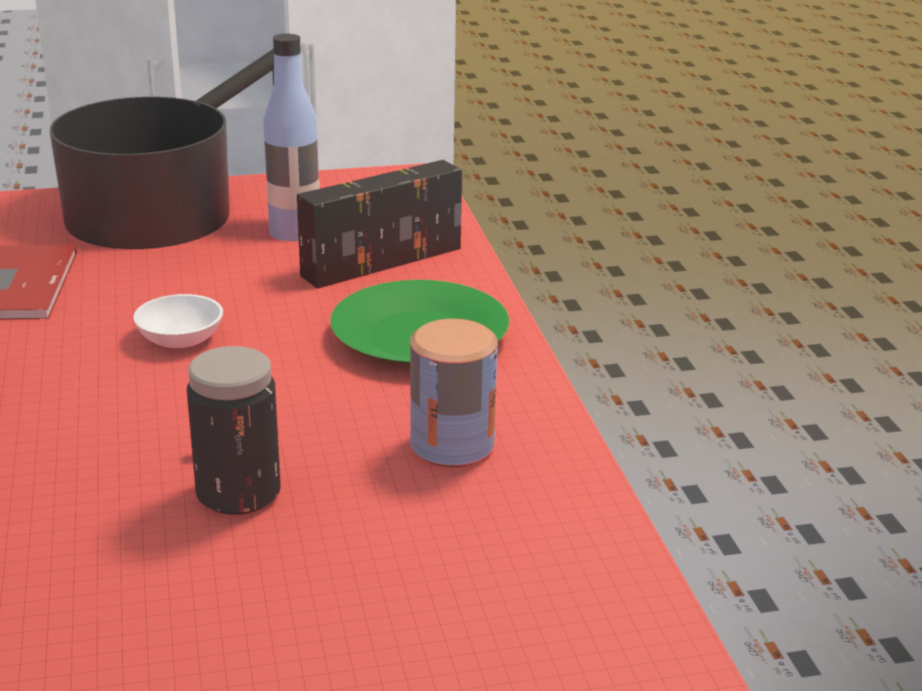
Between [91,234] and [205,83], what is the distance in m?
1.604

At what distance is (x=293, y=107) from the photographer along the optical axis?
1.553 metres

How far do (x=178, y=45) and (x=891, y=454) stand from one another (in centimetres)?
181.3

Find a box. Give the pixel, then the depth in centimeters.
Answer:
[379, 223], 152.5 centimeters

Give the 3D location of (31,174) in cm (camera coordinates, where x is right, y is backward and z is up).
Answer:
(-124.4, -407.4, 49.6)

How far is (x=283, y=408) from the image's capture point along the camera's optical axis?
1294 millimetres

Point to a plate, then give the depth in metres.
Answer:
[407, 309], 1.462 metres

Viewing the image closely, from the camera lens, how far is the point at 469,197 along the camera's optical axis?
3974 millimetres

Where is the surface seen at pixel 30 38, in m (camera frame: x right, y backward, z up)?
(-1.615, -5.271, 1.151)

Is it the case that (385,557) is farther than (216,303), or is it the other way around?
(216,303)

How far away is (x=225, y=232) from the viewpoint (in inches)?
64.61

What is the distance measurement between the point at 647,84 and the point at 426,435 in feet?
12.762

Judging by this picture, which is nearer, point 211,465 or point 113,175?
point 211,465

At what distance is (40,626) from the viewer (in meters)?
1.020

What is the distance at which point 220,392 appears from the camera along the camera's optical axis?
42.79 inches

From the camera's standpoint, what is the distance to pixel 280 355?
1.381 metres

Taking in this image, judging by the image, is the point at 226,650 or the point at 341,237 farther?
the point at 341,237

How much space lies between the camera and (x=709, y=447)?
283.6 cm

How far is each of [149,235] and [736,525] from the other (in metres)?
1.408
